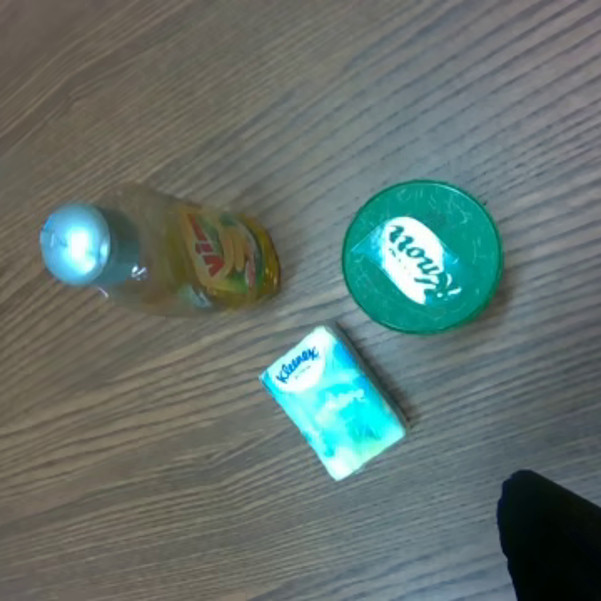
How distant is the bottle seen at [196, 266] from the gripper fingertips? A rough figure will do.
16 centimeters
I need to center on the tissue pack seen at [334, 401]. Shift left or right?
right
Operator check: the lid seen at [418, 256] left or right of TCP?
right
sideways and vertical correction to aim the gripper at the shiny silver cap seen at [74, 246]? A rough figure will do.
left by 6 centimeters and up by 1 centimeter
